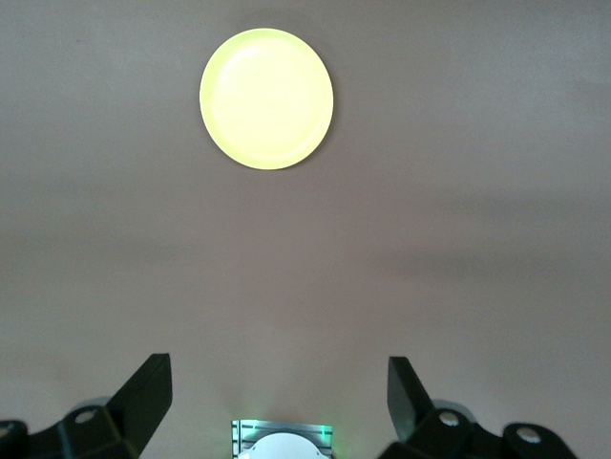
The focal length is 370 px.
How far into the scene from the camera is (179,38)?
0.503 meters

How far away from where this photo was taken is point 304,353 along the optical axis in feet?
2.143

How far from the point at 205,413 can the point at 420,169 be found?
59.3 cm

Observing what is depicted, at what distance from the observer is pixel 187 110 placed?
20.95 inches

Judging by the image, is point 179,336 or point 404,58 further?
point 179,336

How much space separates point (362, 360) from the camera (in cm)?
65.2

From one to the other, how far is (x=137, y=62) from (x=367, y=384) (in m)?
0.640

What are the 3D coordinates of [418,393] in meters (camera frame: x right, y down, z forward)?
(0.035, 0.052, 0.117)

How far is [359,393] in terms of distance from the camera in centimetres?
67.5

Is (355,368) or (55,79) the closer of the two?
(55,79)

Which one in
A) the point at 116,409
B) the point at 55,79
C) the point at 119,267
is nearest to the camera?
the point at 116,409

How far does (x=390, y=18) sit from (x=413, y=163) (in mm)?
195

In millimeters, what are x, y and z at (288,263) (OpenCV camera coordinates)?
(-31, 52, 600)

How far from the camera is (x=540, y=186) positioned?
543 mm

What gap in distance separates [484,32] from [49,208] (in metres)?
0.696

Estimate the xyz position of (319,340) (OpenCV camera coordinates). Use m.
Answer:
(0.020, 0.191, 0.644)

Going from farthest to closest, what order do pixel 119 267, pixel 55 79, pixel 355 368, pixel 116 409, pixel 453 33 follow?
pixel 355 368, pixel 119 267, pixel 55 79, pixel 453 33, pixel 116 409

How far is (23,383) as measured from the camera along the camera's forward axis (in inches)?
27.60

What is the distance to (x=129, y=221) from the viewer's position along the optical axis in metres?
0.589

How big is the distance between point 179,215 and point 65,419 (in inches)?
19.81

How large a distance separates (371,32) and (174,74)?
10.97 inches

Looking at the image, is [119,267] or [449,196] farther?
[119,267]

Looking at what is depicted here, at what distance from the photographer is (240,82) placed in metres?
0.511
